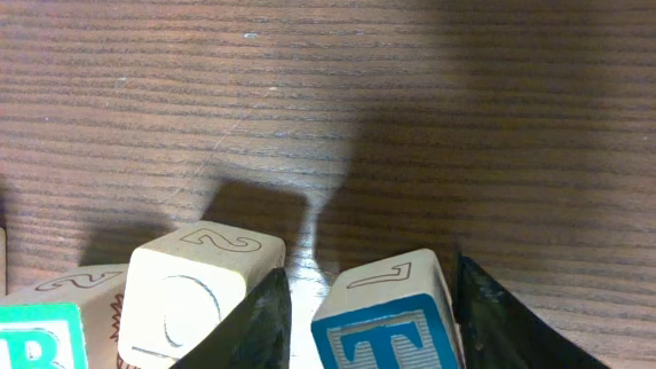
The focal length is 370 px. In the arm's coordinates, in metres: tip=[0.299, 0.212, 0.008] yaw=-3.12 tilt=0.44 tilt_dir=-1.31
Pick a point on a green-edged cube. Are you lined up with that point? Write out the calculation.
Green-edged cube: at (33, 347)
Where the gripper would land: (362, 297)
Error right in the image ≈ -0.081 m
Error up in the image ≈ -0.012 m
Image right, in the arm's axes = (cos(yaw), sin(yaw)) = (cos(-3.12), sin(-3.12)) = (-1.000, -0.022)
Image up, in the arm's axes = (-sin(yaw), cos(yaw)) = (0.022, -1.000)
Move = error right × image right + error up × image up = -0.081 × (-1.000, -0.022) + (-0.012) × (0.022, -1.000) = (0.081, 0.014) m
New position = tip + move = (0.299, 0.212) + (0.081, 0.014) = (0.380, 0.226) m
Distance to move = √(0.081² + 0.014²) = 0.082 m
Lined up (within 0.02 m)? 0.082 ≥ 0.02, so no
